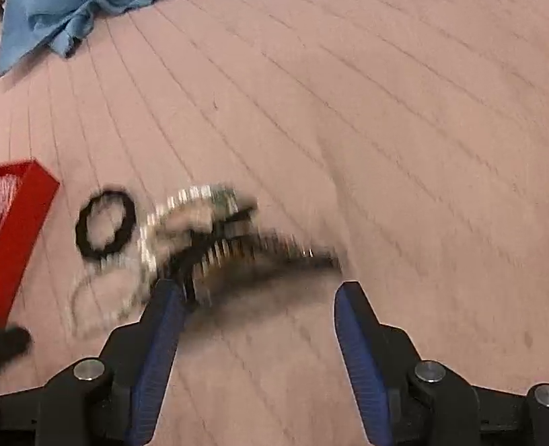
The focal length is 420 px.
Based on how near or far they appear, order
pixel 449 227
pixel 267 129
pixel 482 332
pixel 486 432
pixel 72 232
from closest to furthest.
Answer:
1. pixel 486 432
2. pixel 482 332
3. pixel 449 227
4. pixel 267 129
5. pixel 72 232

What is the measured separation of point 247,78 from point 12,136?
317mm

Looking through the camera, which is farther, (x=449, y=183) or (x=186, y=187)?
(x=186, y=187)

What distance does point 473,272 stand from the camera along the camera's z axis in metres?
0.18

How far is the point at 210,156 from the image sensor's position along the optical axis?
280mm

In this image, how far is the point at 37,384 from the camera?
23.3 cm

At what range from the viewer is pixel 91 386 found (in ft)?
0.23

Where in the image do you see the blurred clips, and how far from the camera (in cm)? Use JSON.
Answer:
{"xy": [258, 244], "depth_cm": 19.3}

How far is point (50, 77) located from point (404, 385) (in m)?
0.54

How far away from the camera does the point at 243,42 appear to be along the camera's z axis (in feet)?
1.10

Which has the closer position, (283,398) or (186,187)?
(283,398)

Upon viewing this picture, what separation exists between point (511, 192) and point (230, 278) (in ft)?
0.49

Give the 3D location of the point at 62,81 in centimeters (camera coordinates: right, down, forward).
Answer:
(-26.1, -17.1, 43.9)

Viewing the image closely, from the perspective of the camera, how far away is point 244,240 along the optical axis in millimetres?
193

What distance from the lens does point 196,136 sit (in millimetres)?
294

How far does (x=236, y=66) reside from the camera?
0.32 m

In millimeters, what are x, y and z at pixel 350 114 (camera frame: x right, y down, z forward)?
(49, -68, 254)

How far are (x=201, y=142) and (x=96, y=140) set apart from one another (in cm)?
12.0
